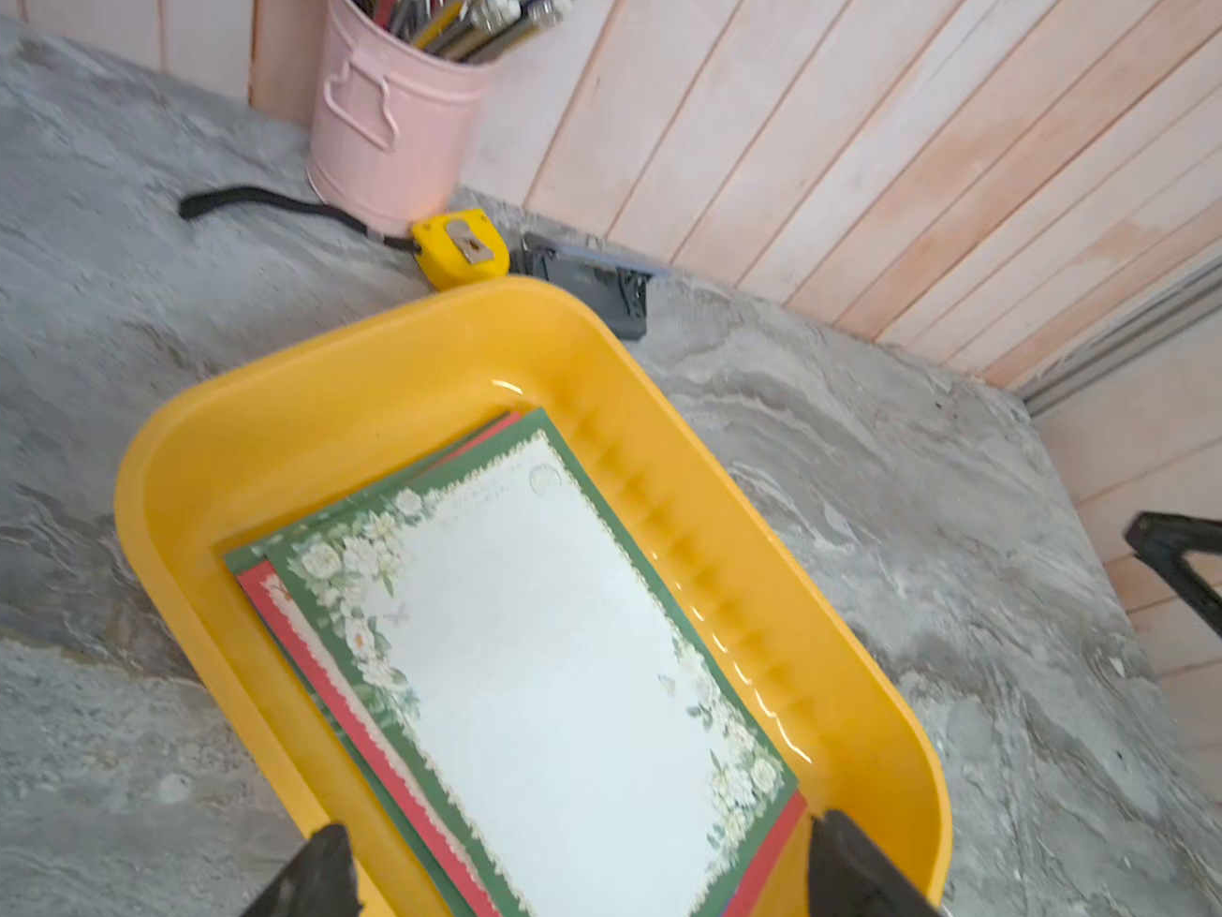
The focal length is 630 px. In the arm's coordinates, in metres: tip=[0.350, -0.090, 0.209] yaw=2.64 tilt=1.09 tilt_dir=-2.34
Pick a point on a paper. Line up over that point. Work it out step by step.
Paper: at (556, 688)
Spot straight below the gripper: (353, 881)
Offset right in the image ≈ 0.083 m
Offset up in the image ≈ 0.078 m
Image right, in the arm's axes = (cos(yaw), sin(yaw)) = (cos(2.64), sin(2.64)) = (-0.877, 0.481)
Image up, in the arm's axes = (-sin(yaw), cos(yaw)) = (-0.481, -0.877)
Move = offset right · image right + offset up · image up = 0.083 · (-0.877, 0.481) + 0.078 · (-0.481, -0.877) = (-0.110, -0.028) m
Goal = tip + move = (0.350, -0.090) + (-0.110, -0.028) = (0.240, -0.118) m
Length of the move = √((-0.110)² + (-0.028)²) = 0.114 m
Lined up to begin with (within 0.02 m)? 0.114 ≥ 0.02, so no
